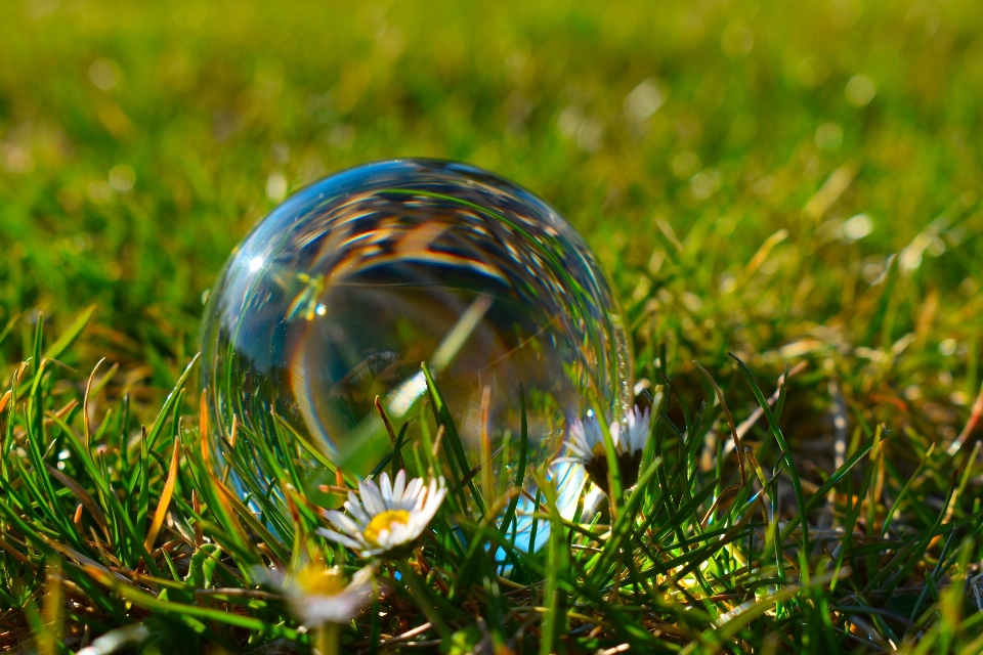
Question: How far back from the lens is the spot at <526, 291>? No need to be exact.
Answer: Maybe 27 centimeters.

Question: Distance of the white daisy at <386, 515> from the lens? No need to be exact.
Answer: 24 centimeters from the camera.

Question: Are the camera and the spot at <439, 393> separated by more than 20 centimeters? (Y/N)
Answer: Y

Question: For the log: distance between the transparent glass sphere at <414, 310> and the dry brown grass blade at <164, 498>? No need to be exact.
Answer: I get 6 centimeters.

